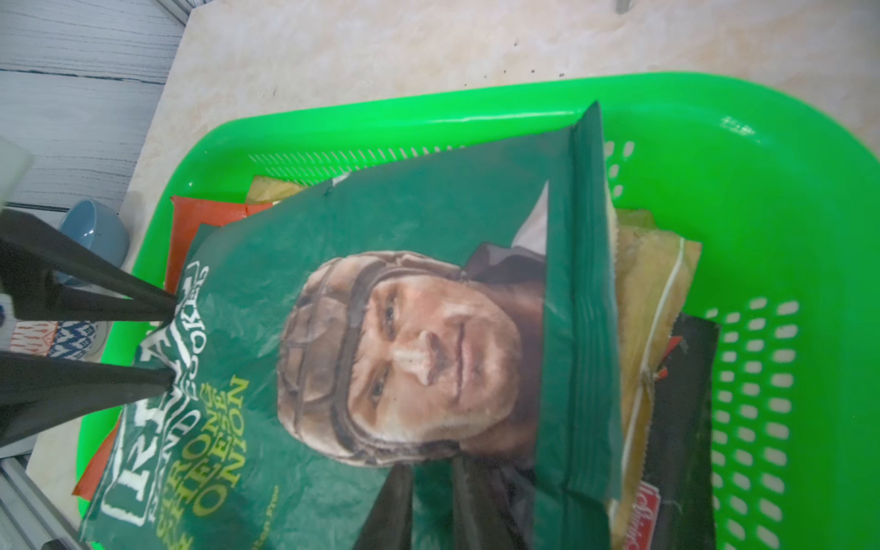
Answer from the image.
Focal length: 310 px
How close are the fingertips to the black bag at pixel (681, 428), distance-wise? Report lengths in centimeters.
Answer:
8.5 centimeters
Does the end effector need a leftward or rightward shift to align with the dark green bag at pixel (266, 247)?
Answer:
left
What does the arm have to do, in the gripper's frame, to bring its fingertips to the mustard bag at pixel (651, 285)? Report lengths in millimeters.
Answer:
81 millimeters to the right, then 39 millimeters up, then 43 millimeters forward
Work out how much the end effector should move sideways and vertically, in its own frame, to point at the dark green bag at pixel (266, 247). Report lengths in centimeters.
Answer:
8.8 centimeters to the left, then 3.6 centimeters up
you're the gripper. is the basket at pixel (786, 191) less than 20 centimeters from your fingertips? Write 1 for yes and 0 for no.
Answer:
1
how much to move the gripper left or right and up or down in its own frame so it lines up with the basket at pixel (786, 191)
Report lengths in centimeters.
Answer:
10.7 centimeters to the right, then 7.2 centimeters up
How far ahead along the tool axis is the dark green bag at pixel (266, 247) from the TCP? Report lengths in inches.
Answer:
3.5 inches
